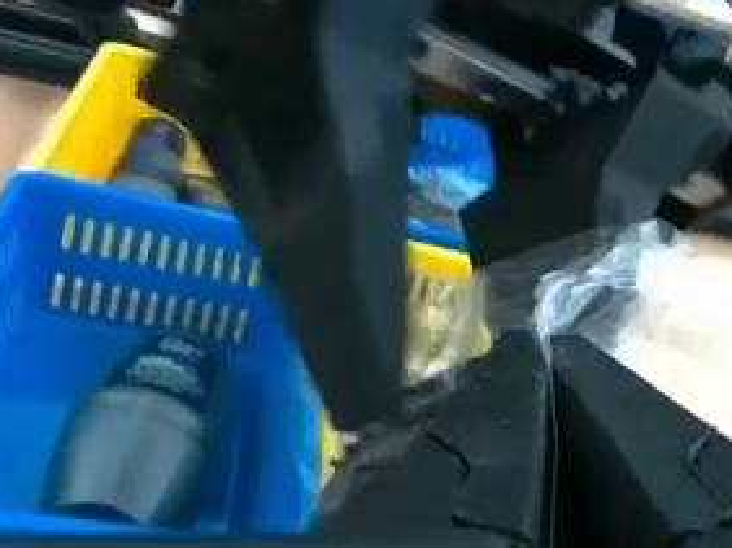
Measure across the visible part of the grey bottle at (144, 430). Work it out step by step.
Physical span ≈ 4.0 cm
Endpoints: (74, 412), (205, 447)
Apparent span = √((205 − 74)² + (447 − 412)²) = 136 px
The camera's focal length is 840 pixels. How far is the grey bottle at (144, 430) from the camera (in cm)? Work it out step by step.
Depth = focal length × physical span / apparent span = 840 × 4.0 / 136 = 24.7 cm
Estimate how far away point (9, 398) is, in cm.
28.3
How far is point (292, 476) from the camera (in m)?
0.23
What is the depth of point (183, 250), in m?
0.32
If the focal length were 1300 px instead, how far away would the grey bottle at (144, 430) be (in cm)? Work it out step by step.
Depth = focal length × physical span / apparent span = 1300 × 4.0 / 136 = 38.2 cm
